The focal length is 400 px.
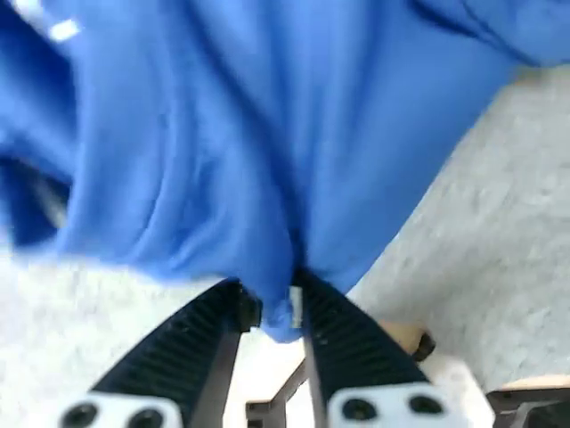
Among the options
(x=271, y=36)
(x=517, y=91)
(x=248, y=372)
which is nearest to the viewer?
(x=271, y=36)

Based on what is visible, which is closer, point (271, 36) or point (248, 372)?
point (271, 36)

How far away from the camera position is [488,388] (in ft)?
0.74

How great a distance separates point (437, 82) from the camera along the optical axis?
132 mm

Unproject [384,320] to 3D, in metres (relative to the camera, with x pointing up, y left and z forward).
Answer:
(-0.055, -0.054, 0.202)

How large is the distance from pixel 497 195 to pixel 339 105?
0.289ft

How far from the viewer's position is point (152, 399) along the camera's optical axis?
7.8 cm

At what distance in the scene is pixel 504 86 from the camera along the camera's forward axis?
0.493 ft

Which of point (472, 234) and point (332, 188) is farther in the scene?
point (472, 234)

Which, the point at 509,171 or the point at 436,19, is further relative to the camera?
the point at 509,171

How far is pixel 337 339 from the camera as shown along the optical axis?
0.10 meters

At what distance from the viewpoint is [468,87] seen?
0.13 metres

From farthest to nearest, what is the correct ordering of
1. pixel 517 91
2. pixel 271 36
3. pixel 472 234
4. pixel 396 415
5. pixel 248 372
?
pixel 248 372, pixel 472 234, pixel 517 91, pixel 271 36, pixel 396 415

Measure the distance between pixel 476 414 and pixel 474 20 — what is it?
0.20m

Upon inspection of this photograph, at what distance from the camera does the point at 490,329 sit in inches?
8.07

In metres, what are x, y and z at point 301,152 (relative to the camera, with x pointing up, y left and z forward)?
(0.019, -0.009, 0.136)

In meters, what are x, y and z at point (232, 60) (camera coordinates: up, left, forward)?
(0.046, 0.013, 0.126)

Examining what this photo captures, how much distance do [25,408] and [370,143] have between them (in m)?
0.23

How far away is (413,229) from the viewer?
178 millimetres

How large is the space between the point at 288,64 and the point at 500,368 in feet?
0.65

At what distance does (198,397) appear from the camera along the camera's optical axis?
3.12 inches

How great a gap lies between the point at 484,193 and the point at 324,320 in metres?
0.10

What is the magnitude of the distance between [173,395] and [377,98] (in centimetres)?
10.3
